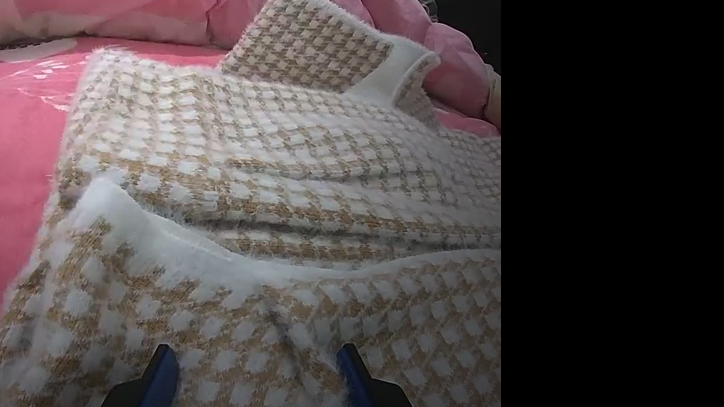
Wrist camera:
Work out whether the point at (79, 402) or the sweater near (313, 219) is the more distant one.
sweater near (313, 219)
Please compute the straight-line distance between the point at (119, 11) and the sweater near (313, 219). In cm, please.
38.2
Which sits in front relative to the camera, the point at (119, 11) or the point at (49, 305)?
point at (49, 305)
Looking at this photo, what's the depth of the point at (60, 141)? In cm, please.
20.2
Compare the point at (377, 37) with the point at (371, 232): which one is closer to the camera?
point at (371, 232)
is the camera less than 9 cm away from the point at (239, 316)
No
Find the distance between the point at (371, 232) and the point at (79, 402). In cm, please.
13.4
